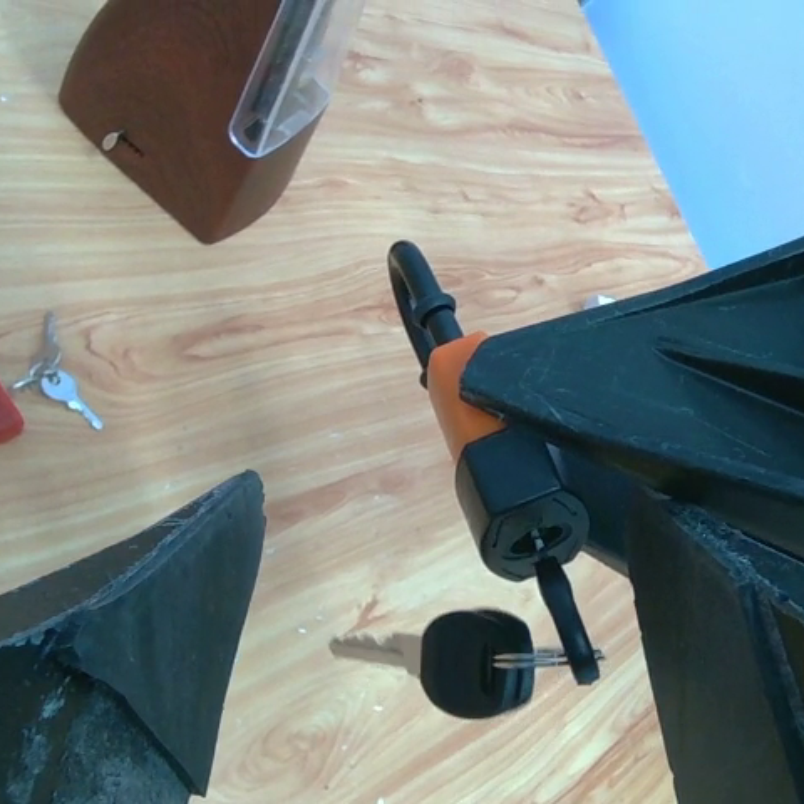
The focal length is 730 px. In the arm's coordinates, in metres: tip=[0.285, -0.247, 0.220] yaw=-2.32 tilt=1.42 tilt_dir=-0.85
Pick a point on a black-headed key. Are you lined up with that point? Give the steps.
Black-headed key: at (560, 595)
Where the gripper would land, going straight down: (443, 493)
Gap right in the picture ~ 0.021 m
Gap up in the picture ~ -0.020 m
Picture right, in the arm's axes = (cos(yaw), sin(yaw)) = (cos(-2.32), sin(-2.32)) = (-0.681, -0.732)
Picture up, in the arm's axes = (-sin(yaw), cos(yaw)) = (0.732, -0.681)
Move = gap right * picture right + gap up * picture up = 0.021 * (-0.681, -0.732) + (-0.020) * (0.732, -0.681) = (-0.029, -0.002) m
Target = tip + move = (0.285, -0.247) + (-0.029, -0.002) = (0.256, -0.249) m
Length of the move = sqrt((-0.029)**2 + (-0.002)**2) = 0.029 m
Lined up (within 0.02 m)? 0.029 >= 0.02, so no
